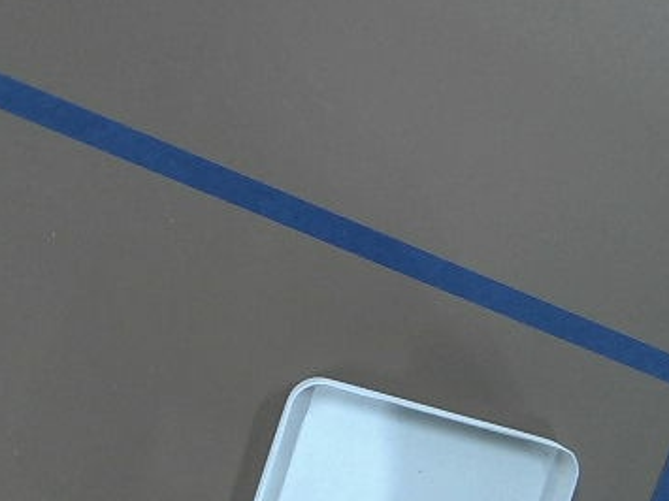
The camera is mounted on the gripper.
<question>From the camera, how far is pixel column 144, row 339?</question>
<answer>Its depth is about 28.5 centimetres.</answer>
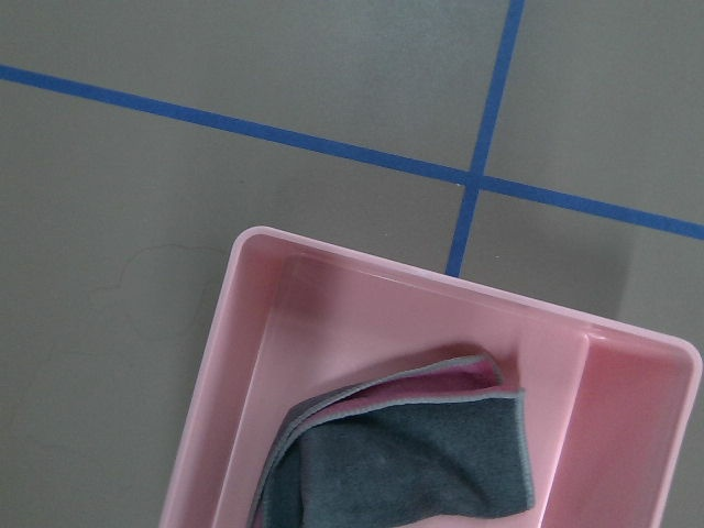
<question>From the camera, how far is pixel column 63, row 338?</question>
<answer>Its depth is about 37.1 centimetres.</answer>
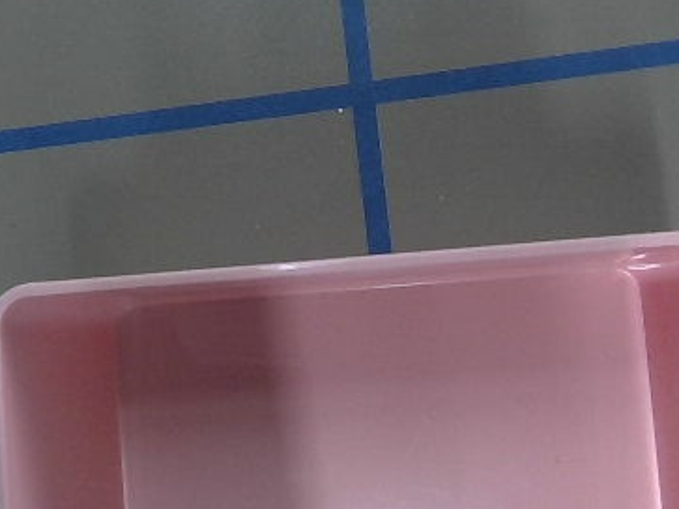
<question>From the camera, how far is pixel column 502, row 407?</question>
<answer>Its depth is about 36.6 centimetres.</answer>
